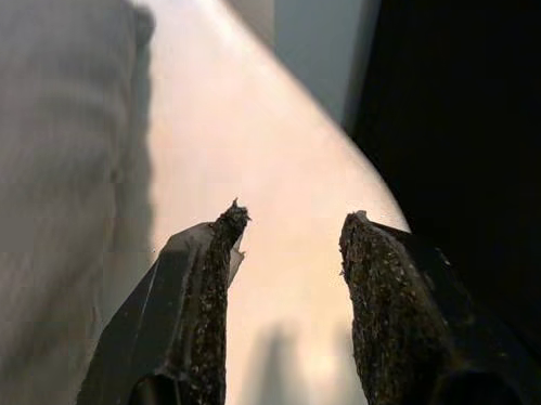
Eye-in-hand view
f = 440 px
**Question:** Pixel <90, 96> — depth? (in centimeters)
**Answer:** 20.9 centimeters

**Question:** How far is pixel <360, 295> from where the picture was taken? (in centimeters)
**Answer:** 9.6 centimeters

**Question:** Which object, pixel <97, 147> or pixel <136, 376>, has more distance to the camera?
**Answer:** Pixel <97, 147>

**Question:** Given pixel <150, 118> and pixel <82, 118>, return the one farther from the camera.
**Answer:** Pixel <150, 118>

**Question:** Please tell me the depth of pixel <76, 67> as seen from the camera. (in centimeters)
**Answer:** 21.2 centimeters

